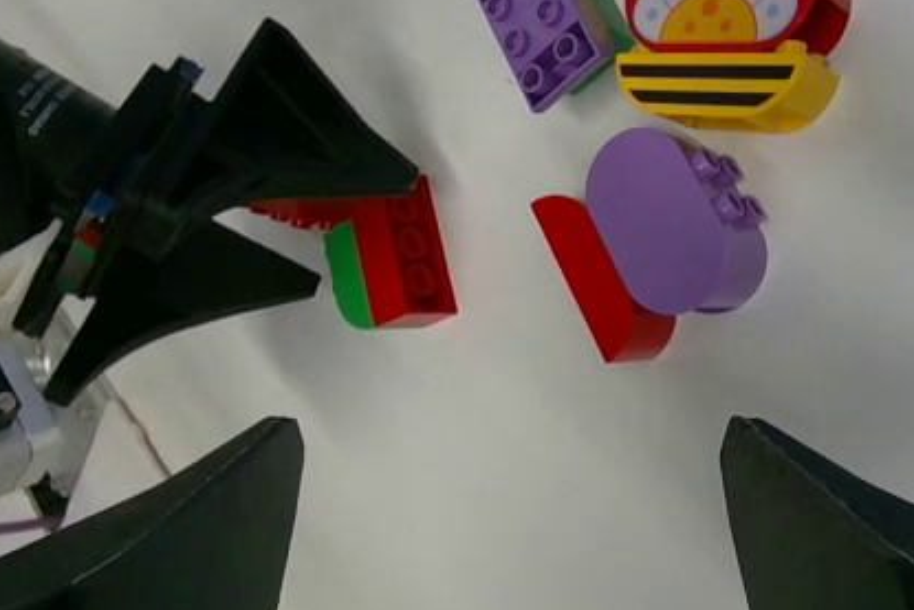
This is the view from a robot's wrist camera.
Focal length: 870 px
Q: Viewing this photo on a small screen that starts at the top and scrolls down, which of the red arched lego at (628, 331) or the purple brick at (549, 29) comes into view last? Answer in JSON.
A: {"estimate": "the red arched lego"}
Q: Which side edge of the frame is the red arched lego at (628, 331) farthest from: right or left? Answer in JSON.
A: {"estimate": "left"}
